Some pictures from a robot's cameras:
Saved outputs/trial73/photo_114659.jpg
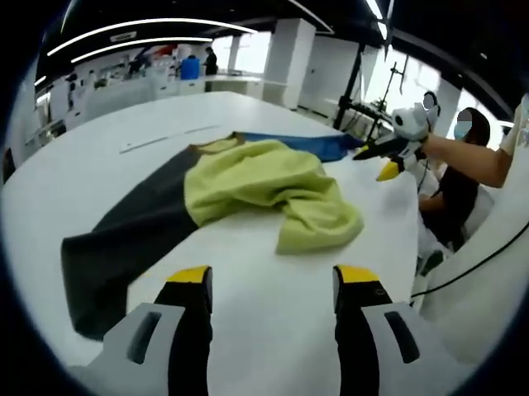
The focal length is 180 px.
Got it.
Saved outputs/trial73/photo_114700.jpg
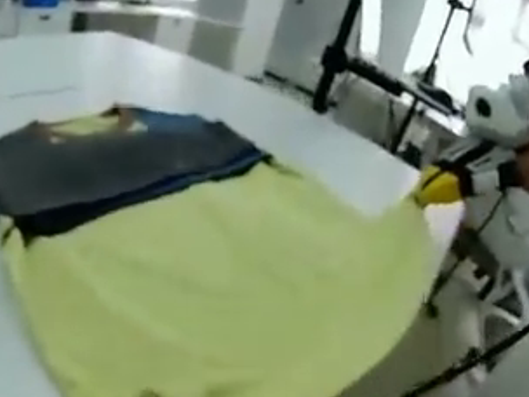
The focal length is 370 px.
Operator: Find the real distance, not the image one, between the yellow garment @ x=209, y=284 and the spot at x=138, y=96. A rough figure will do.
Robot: That's roughly 41 cm.
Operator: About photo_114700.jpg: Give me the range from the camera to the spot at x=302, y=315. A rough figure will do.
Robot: 25 cm or so.
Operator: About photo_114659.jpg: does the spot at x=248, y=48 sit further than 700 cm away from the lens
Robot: no
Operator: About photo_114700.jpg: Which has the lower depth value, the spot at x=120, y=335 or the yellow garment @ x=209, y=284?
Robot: the spot at x=120, y=335
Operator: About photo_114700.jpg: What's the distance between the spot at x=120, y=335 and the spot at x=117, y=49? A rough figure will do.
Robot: About 87 cm apart.
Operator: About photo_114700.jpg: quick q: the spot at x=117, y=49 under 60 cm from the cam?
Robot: no
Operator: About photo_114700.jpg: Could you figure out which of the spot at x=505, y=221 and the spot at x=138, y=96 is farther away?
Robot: It would be the spot at x=505, y=221.
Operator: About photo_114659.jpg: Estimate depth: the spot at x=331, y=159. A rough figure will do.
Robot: 42 cm or so.
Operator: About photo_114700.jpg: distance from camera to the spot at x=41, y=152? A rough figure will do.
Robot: Estimated at 32 cm.
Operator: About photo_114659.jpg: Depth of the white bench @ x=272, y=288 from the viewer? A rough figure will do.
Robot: Roughly 16 cm from the viewpoint.
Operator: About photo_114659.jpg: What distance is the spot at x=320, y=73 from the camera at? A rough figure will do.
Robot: I'd estimate 382 cm.
